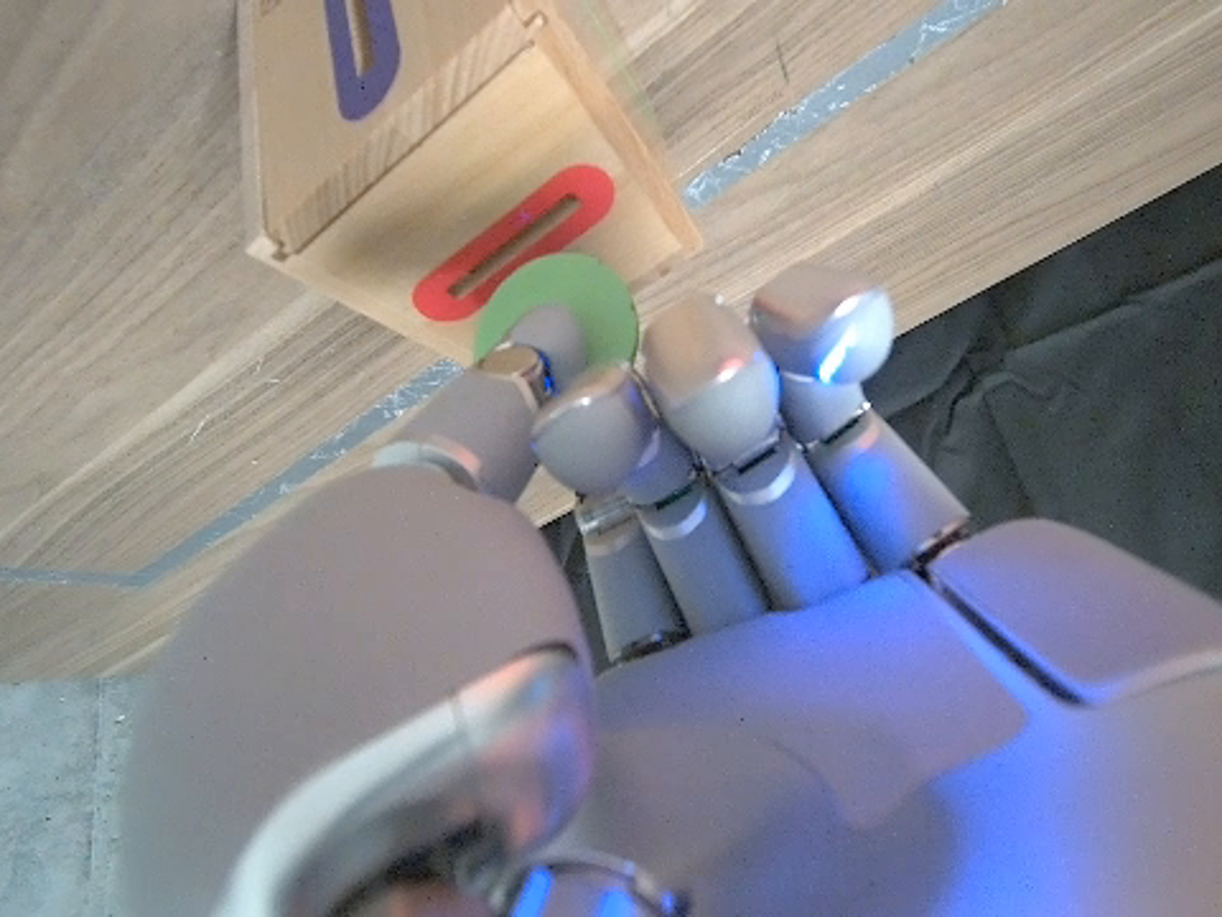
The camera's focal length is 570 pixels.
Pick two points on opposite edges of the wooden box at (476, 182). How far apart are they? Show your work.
True size: about 10.5 cm
Endpoints: (253, 182), (675, 182)
Size in the image = 675 - 253 = 422 px
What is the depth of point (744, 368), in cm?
7.8
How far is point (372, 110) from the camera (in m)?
0.121
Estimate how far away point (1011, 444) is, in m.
0.452
